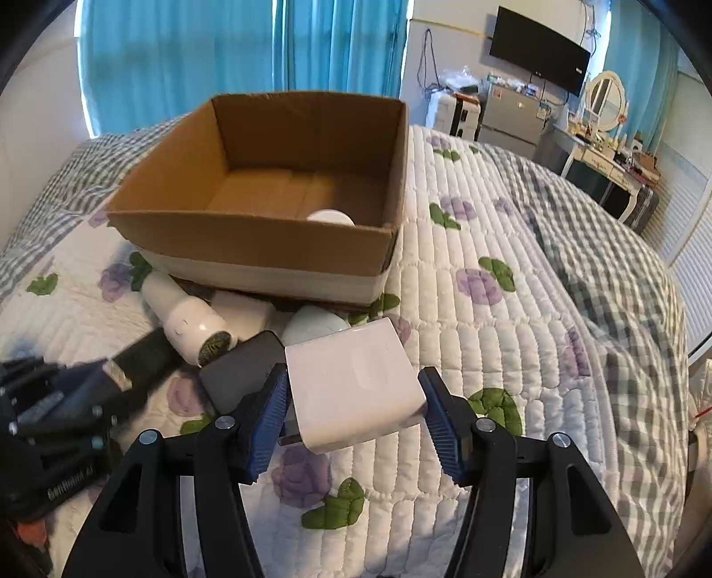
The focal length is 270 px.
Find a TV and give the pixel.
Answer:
(537, 57)

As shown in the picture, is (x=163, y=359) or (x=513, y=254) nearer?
(x=163, y=359)

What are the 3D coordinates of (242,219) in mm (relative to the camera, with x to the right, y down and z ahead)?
(-61, -43, 135)

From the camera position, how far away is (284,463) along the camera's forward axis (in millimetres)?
157

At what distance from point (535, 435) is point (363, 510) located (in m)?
0.122

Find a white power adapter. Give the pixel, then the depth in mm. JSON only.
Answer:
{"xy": [356, 381], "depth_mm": 103}

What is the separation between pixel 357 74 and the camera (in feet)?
4.943

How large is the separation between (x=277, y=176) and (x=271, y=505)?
0.332 meters

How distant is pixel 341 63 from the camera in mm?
1461

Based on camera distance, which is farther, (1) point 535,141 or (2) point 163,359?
(1) point 535,141

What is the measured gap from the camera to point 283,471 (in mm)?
154

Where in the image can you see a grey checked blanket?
(622, 311)

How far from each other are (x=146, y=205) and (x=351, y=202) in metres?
0.209

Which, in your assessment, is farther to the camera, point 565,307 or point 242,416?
point 565,307

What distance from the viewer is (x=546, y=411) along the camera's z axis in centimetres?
14.2

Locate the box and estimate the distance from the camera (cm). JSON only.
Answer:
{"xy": [267, 240], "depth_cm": 14.9}

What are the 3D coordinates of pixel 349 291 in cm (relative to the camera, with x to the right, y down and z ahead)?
(-0.4, -0.5, 19.0)

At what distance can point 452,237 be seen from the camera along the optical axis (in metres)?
0.264

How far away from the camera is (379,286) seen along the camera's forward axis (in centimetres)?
19.0

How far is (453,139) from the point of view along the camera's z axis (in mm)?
390

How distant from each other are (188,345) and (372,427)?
0.450ft
